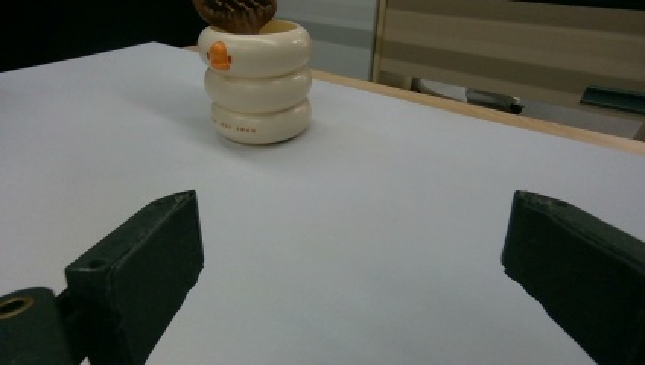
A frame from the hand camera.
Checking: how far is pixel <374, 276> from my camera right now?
0.20 metres
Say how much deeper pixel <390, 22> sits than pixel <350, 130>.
1.04 metres
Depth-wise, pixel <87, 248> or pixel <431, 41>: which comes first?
Pixel <87, 248>
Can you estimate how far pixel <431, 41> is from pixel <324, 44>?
0.50 metres
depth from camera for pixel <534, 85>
1.23 metres
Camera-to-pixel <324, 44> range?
1.58 metres
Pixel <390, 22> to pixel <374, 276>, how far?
1.43 metres
